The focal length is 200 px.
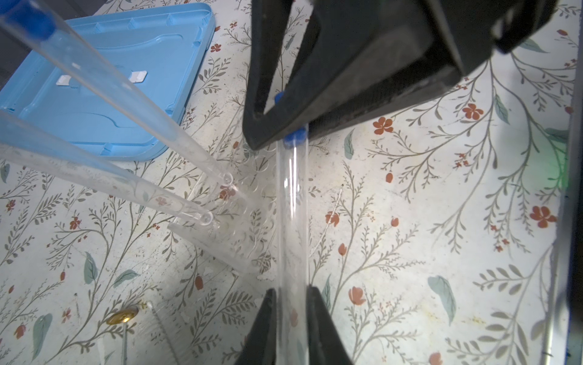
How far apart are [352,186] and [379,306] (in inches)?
3.45

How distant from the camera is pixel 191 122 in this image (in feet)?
0.808

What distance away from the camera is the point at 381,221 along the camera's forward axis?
168mm

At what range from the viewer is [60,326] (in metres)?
0.187

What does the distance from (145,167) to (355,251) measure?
0.788 ft

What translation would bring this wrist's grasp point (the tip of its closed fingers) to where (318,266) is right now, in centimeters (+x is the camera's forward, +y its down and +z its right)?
(7.1, 1.2, 2.3)

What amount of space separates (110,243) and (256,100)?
0.225m

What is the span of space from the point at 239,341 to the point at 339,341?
126mm

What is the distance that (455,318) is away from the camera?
0.138 m

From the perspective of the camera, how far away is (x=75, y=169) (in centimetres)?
9.0

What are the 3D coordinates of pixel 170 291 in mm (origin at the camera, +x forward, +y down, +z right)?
(180, 89, -107)

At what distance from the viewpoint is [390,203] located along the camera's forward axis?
17.1cm

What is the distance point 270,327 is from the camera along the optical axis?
0.071 meters

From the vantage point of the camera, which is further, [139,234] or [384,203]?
[139,234]

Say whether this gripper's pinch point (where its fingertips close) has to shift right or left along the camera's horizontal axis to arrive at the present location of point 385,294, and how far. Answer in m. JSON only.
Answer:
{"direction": "right", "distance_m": 0.070}

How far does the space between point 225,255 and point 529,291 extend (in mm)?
221

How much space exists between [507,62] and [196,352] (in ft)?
1.200

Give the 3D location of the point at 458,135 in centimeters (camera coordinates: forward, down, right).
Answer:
(18.1, -3.9, 14.7)

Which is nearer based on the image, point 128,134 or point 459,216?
point 459,216

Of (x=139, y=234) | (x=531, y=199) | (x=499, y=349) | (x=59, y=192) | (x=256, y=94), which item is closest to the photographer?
(x=256, y=94)

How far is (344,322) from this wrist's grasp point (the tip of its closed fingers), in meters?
0.080

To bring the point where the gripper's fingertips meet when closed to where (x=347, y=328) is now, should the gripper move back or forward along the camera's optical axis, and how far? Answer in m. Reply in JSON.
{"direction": "forward", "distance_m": 0.053}

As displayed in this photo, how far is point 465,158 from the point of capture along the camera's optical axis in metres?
0.173

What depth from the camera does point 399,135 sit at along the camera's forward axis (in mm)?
191

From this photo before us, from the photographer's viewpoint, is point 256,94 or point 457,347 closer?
point 256,94

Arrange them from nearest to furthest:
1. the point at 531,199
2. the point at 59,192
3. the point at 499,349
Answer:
1. the point at 499,349
2. the point at 531,199
3. the point at 59,192

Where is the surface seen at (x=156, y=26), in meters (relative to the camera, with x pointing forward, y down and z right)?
(0.327, -0.234, -0.216)
